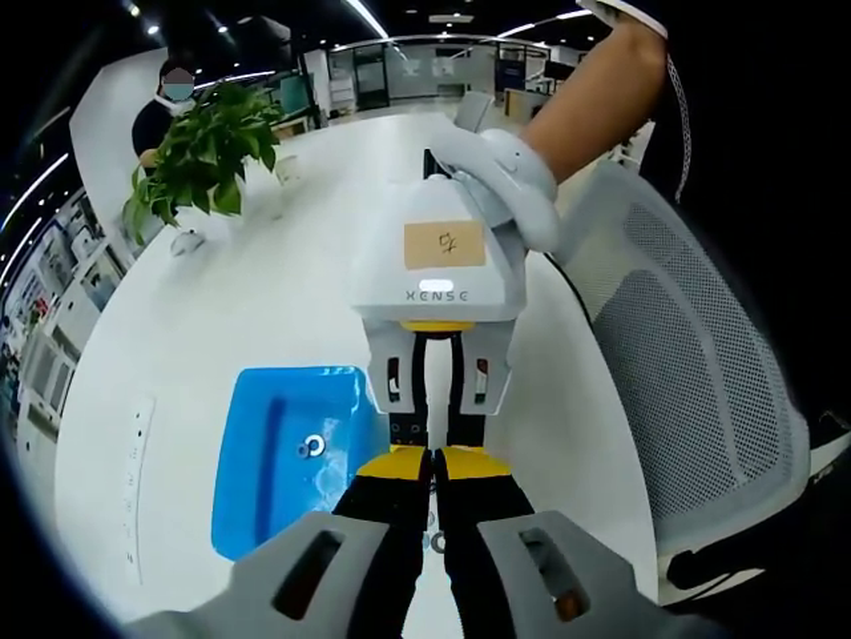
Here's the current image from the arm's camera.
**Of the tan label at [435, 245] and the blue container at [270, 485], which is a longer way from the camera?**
blue container

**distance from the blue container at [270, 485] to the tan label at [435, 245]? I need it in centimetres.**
24.4

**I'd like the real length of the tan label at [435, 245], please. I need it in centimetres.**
2.5

